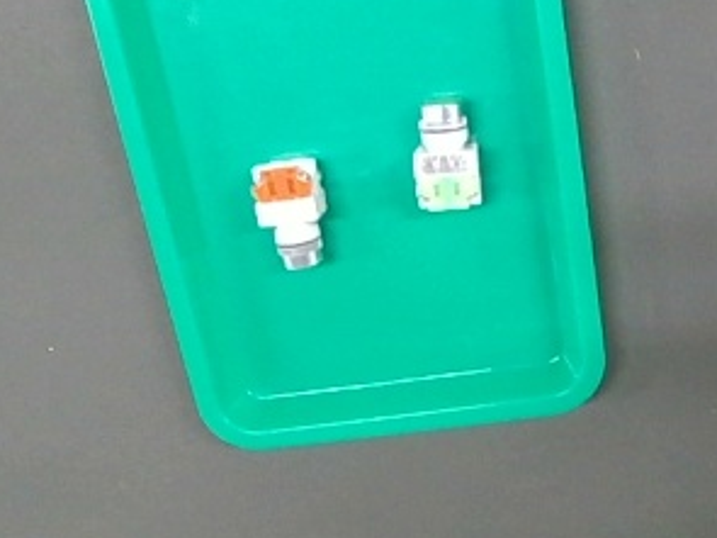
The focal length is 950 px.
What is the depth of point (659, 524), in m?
0.646
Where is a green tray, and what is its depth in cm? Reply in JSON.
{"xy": [288, 18], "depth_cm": 55.2}
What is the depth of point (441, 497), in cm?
65.2
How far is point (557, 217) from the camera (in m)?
0.562
